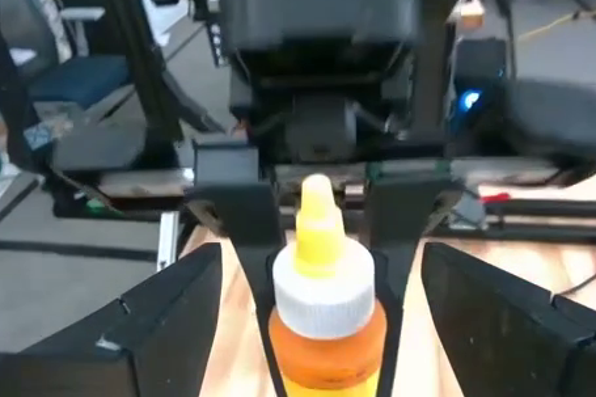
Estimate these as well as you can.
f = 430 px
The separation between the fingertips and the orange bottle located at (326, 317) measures 0.5 in.
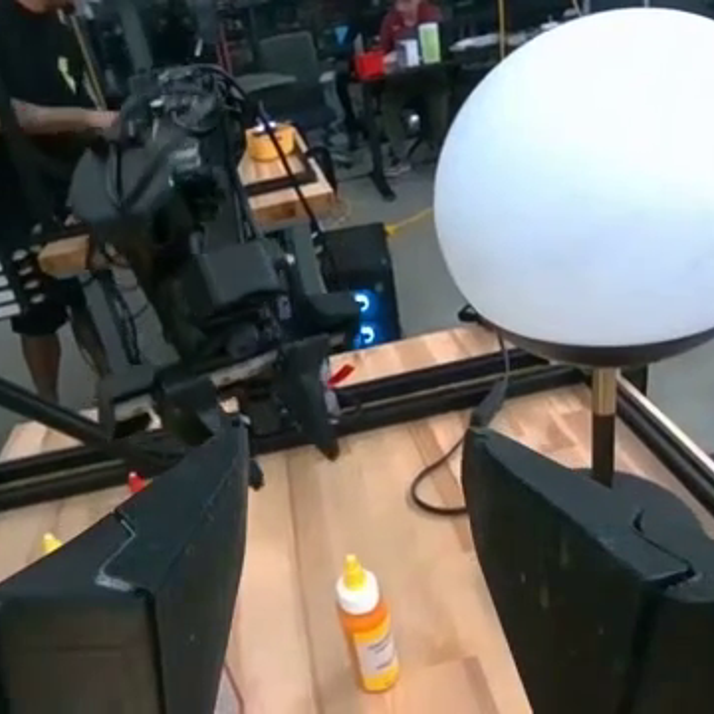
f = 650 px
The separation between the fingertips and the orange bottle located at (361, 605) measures 13.6 in.
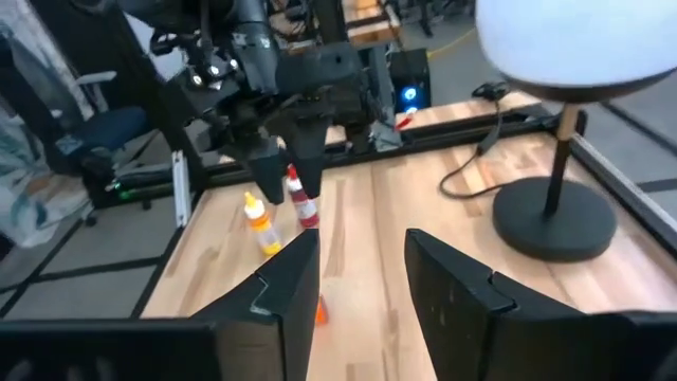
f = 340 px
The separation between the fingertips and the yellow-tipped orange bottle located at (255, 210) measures 17.0 in.
